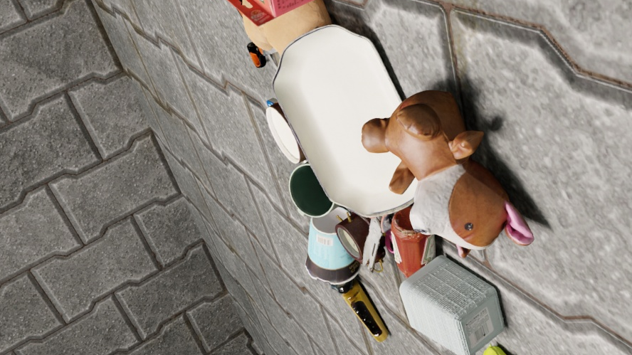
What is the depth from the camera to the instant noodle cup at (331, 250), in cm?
122.9
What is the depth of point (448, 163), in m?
0.66
